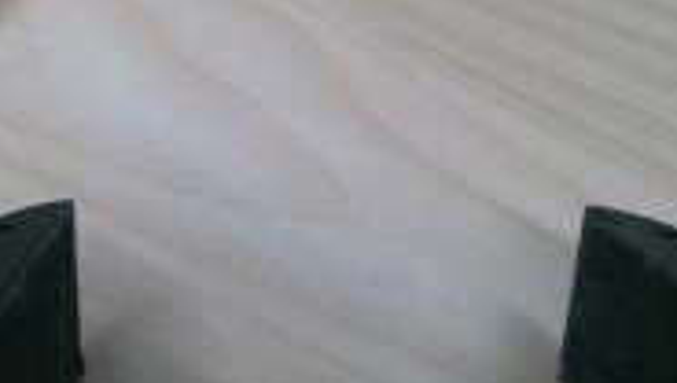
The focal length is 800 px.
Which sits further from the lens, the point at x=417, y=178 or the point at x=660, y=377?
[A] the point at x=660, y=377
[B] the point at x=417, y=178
[B] the point at x=417, y=178
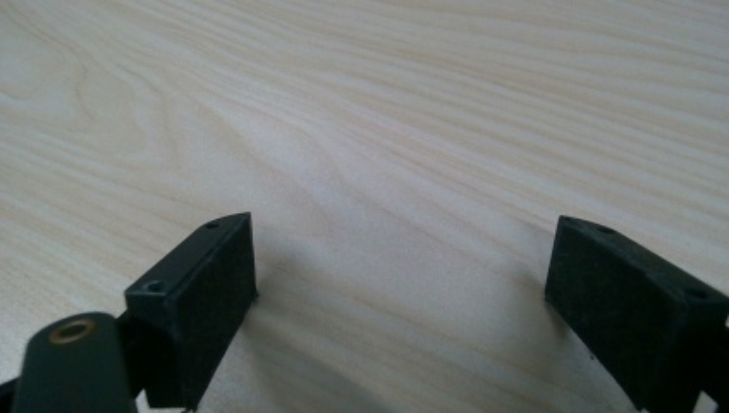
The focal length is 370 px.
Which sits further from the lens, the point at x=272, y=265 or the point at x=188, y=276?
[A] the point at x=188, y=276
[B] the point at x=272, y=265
[B] the point at x=272, y=265
